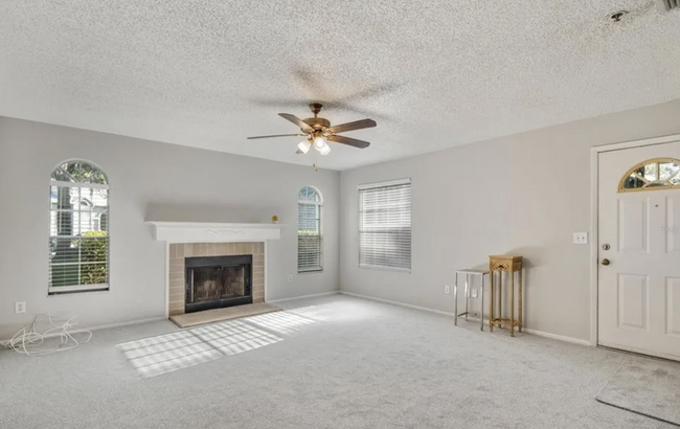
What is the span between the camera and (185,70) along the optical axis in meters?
2.81

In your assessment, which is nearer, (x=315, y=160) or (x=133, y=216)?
(x=133, y=216)

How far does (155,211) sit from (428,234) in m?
3.98

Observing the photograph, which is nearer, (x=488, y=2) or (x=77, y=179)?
(x=488, y=2)

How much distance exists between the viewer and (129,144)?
4770mm

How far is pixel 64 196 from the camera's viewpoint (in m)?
4.40

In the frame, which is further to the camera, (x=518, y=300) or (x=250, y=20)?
(x=518, y=300)

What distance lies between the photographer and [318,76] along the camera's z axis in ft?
9.56

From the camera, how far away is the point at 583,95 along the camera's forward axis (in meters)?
3.29

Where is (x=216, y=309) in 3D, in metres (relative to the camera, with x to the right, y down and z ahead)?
(-1.87, 1.43, 5.44)

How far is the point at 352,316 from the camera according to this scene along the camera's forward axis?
202 inches

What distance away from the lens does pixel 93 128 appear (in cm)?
438

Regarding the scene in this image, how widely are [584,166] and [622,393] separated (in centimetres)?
230

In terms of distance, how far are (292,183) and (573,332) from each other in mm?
4626

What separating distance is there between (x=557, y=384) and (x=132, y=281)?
4883 millimetres

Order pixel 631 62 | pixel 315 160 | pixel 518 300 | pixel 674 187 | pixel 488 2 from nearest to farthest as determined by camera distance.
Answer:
1. pixel 488 2
2. pixel 631 62
3. pixel 674 187
4. pixel 518 300
5. pixel 315 160

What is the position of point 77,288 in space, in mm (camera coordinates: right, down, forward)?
(-3217, 905, 4426)

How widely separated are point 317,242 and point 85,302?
12.1 ft

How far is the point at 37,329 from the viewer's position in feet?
13.4

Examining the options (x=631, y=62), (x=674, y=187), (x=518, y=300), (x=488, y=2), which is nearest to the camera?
(x=488, y=2)

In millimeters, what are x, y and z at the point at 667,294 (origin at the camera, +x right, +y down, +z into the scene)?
(3102, 757, 3410)

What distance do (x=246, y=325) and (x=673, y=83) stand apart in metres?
5.02

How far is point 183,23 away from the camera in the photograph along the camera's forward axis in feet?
7.20
